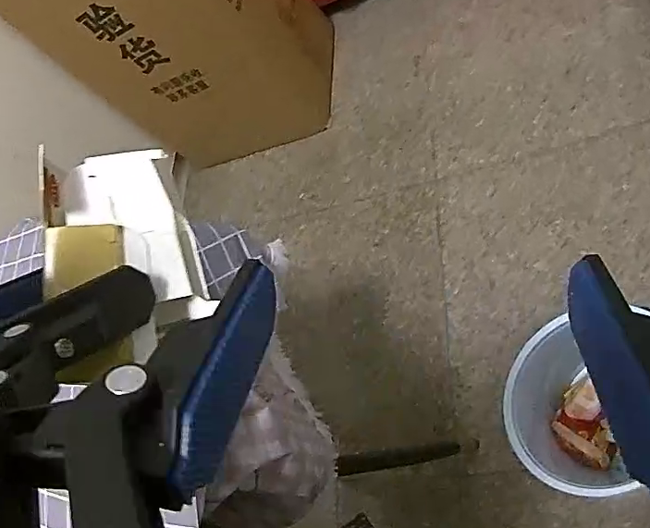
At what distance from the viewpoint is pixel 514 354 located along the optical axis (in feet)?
3.09

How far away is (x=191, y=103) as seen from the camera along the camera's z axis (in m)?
1.28

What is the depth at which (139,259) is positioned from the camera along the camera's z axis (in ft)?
0.56

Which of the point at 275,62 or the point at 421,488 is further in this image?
the point at 275,62

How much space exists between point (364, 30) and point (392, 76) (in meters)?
0.20

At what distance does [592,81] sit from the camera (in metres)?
1.00

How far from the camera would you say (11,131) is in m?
1.07

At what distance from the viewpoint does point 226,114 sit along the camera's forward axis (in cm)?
130.9

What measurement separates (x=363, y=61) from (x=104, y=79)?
64.4cm

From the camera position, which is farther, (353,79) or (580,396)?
(353,79)

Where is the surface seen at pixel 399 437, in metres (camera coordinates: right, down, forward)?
(0.124, 0.322, 1.009)

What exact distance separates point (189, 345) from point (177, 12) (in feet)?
3.54

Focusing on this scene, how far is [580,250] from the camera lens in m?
0.93

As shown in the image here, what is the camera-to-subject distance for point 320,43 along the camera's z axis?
4.458 feet

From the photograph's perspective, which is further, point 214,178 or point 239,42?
point 214,178

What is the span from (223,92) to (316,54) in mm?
263

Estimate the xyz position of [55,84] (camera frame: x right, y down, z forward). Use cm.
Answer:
(-63.9, -37.0, 117.8)

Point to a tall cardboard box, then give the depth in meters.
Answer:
(169, 33), 1.071 meters

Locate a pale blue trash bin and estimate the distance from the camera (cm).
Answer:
(534, 408), 72.7 cm
